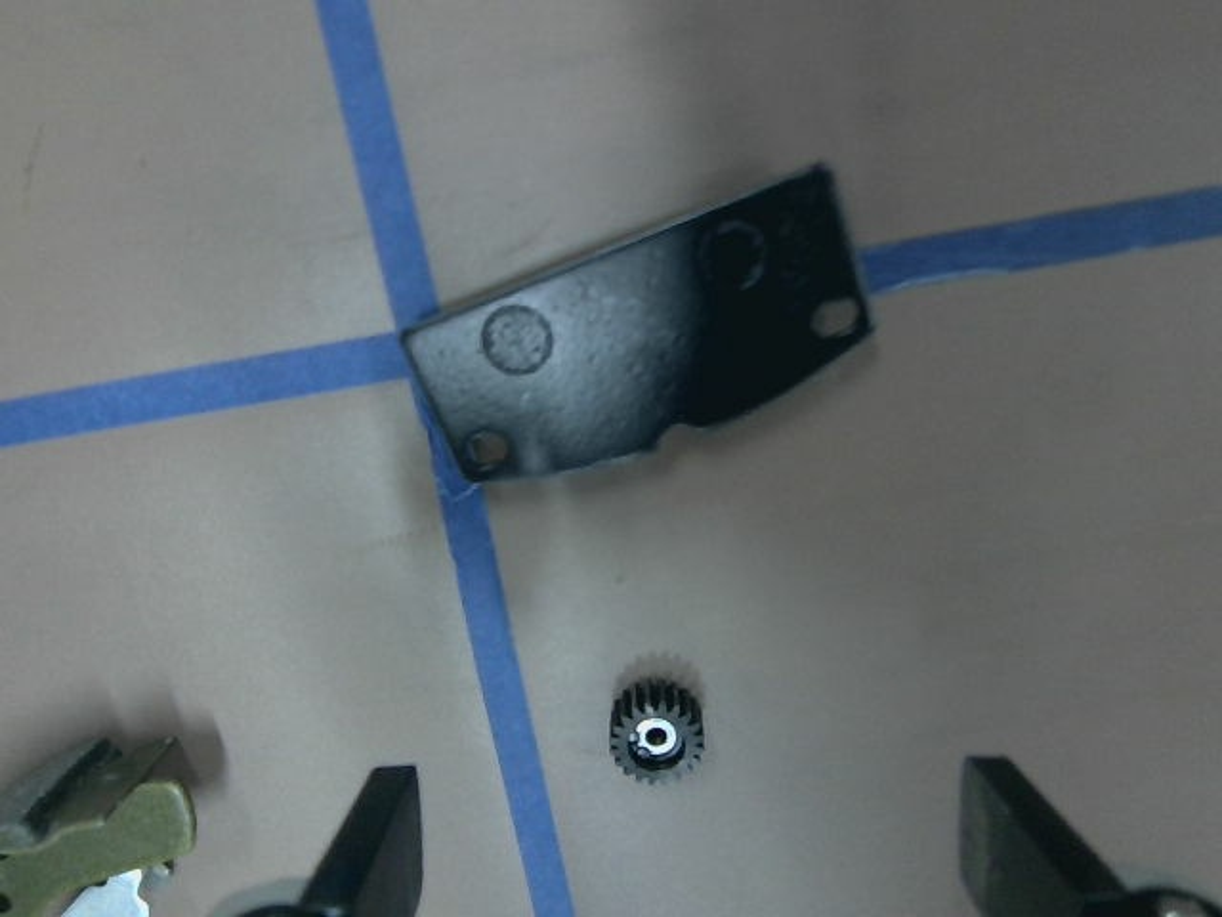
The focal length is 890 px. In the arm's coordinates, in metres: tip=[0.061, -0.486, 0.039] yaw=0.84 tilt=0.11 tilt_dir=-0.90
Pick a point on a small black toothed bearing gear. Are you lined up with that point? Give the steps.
Small black toothed bearing gear: at (655, 715)
Going straight down, the gripper lands at: (674, 662)
Gap right in the picture ≈ -0.005 m
Gap up in the picture ≈ -0.009 m
Picture right, in the arm's axes = (cos(yaw), sin(yaw)) = (cos(0.84), sin(0.84)) = (0.667, 0.745)
Picture up, in the arm's axes = (-sin(yaw), cos(yaw)) = (-0.745, 0.667)
Move = gap right × picture right + gap up × picture up = -0.005 × (0.667, 0.745) + (-0.009) × (-0.745, 0.667) = (0.003, -0.010) m
Goal = tip + move = (0.061, -0.486) + (0.003, -0.010) = (0.064, -0.496) m
Distance to move = √(0.003² + (-0.010)²) = 0.010 m
Lined up (within 0.02 m)? 0.010 < 0.02, so yes
